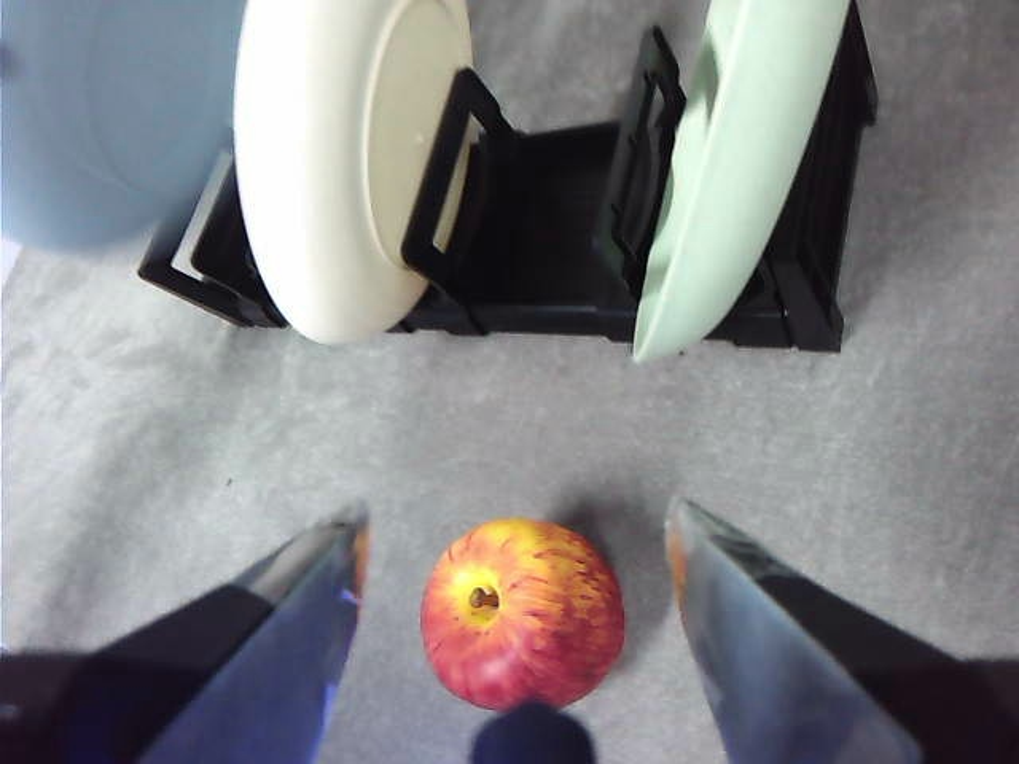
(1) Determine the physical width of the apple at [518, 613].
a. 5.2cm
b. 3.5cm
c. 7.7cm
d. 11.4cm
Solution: c
